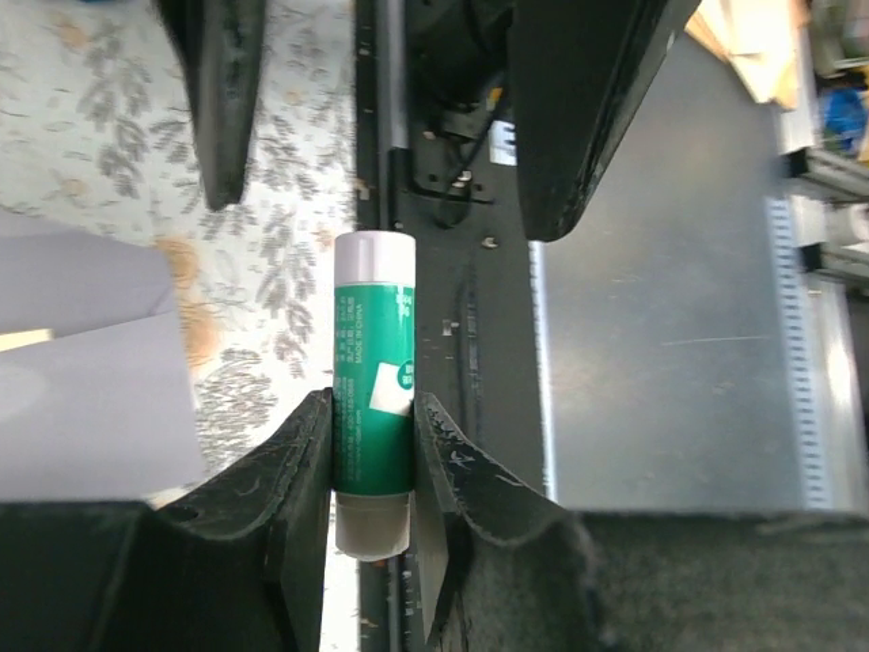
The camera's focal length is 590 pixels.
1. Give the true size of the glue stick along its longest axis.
7.5 cm.
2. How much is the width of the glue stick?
1.8 cm.
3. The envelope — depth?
29.3 cm.
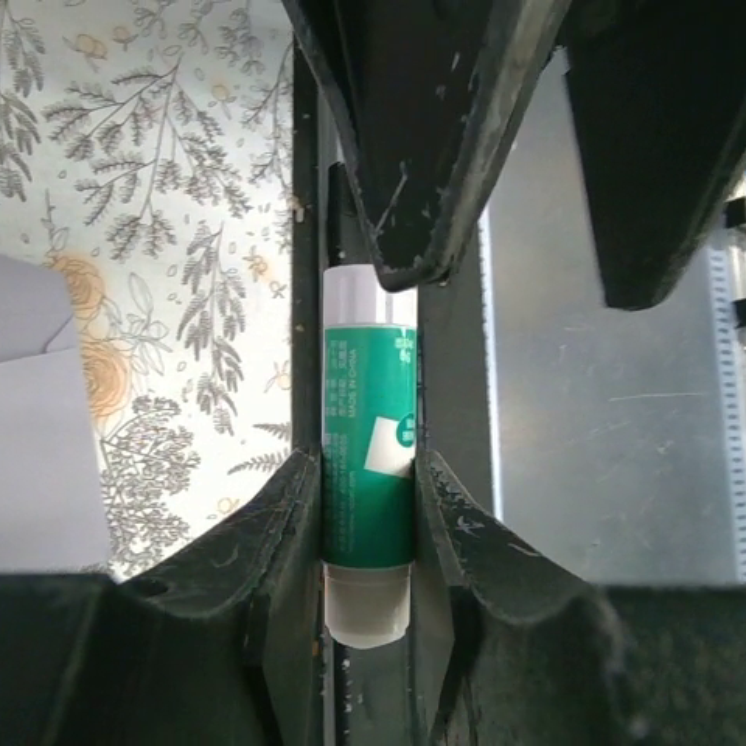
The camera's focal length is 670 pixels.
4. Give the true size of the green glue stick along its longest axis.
7.7 cm.
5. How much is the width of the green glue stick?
1.8 cm.
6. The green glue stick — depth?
13.1 cm.
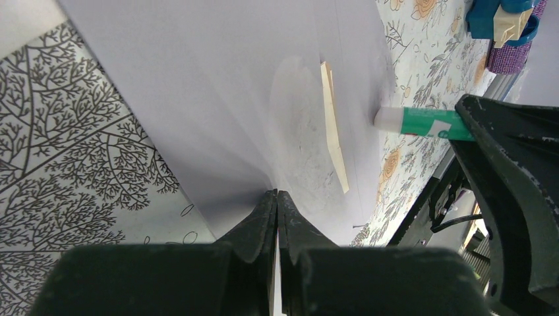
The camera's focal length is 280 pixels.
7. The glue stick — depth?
19.1 cm.
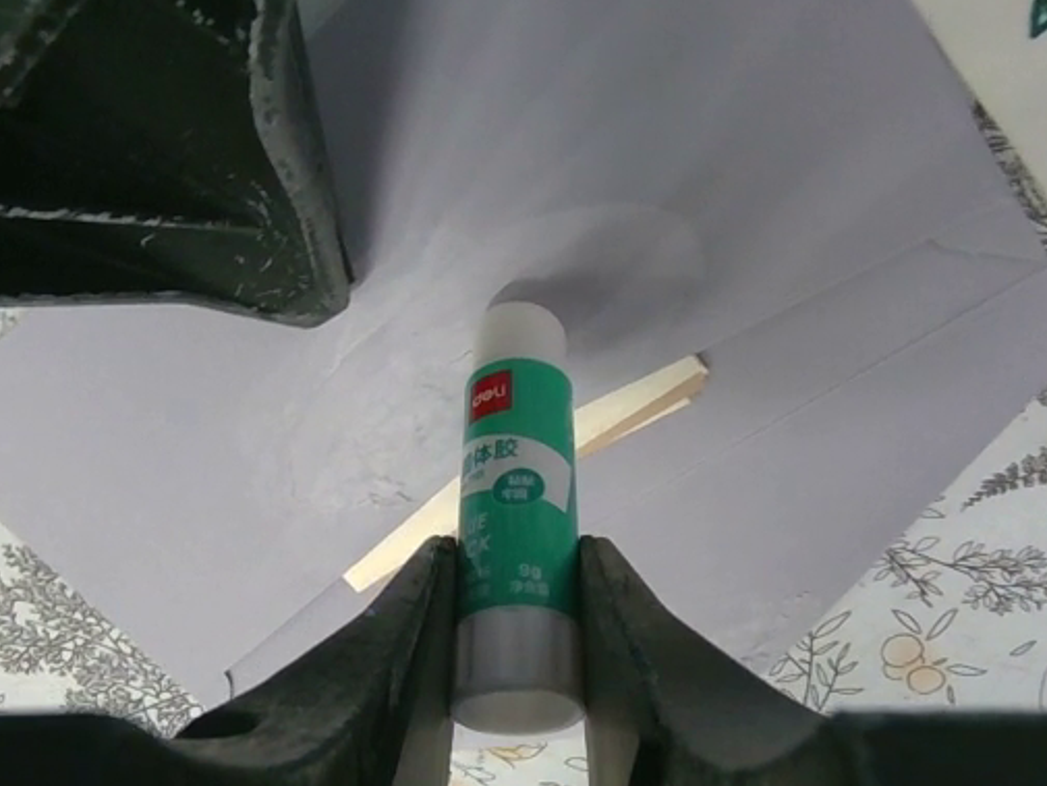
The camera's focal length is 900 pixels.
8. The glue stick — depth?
12.4 cm.
